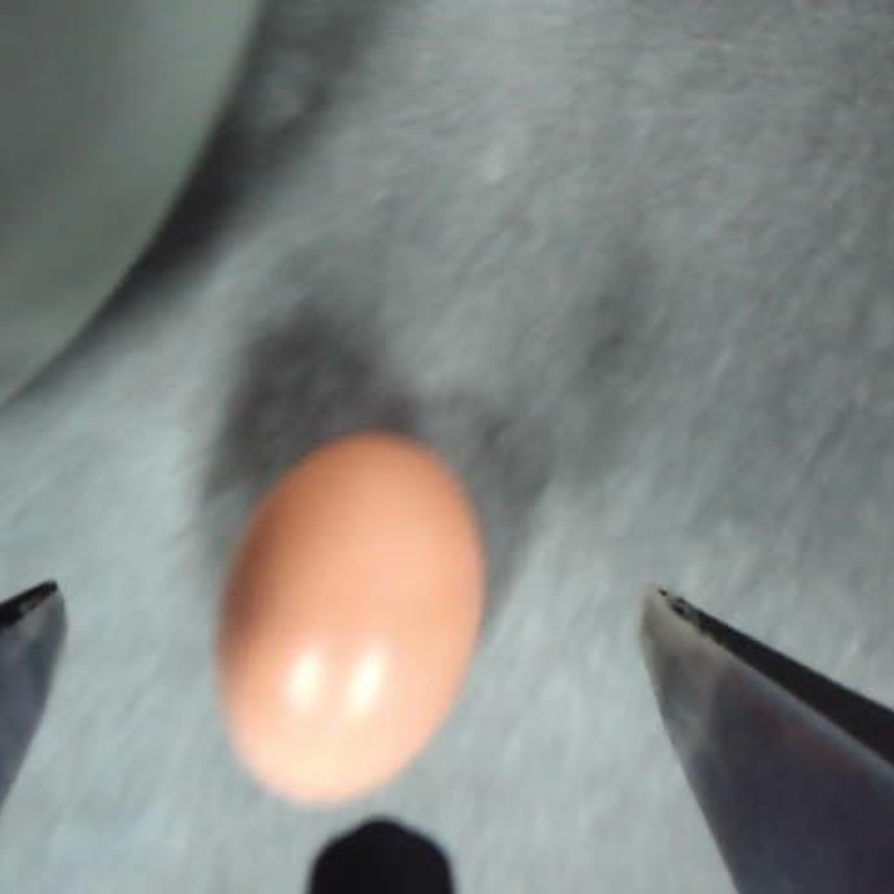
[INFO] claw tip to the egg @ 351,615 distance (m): 0.008
